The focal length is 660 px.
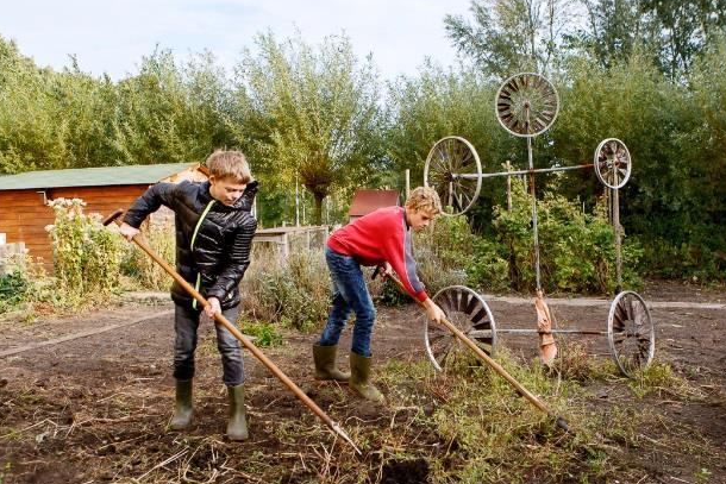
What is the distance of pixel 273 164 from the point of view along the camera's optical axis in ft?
62.7

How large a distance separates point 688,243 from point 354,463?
35.7 feet

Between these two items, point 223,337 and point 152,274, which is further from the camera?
point 152,274

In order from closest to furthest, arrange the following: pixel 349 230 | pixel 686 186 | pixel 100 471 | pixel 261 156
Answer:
pixel 100 471 < pixel 349 230 < pixel 686 186 < pixel 261 156

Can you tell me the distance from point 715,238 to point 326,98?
11.2m

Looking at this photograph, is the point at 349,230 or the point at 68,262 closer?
the point at 349,230

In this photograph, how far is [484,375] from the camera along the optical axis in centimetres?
490

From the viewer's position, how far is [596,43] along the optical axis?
64.4 feet

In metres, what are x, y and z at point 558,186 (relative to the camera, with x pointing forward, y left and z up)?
(12.96, -3.92, 1.12)

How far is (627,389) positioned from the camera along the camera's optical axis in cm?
497

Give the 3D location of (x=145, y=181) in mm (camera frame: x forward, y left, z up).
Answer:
(14715, 4621, 1308)

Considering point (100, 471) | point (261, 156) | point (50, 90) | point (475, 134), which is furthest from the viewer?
point (50, 90)

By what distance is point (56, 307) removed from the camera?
9.29 meters

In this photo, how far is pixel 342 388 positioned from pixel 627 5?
18.3 meters

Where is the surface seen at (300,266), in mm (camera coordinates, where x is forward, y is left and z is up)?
(8690, 792, -321)

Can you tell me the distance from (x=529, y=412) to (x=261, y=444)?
1588 mm

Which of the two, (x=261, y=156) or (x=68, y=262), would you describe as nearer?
(x=68, y=262)

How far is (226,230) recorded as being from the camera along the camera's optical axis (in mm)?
3940

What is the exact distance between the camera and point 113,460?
11.9 ft

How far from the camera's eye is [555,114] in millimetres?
6069

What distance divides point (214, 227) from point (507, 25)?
19.5m

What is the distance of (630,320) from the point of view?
5327mm

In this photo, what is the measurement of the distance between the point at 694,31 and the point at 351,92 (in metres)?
9.95
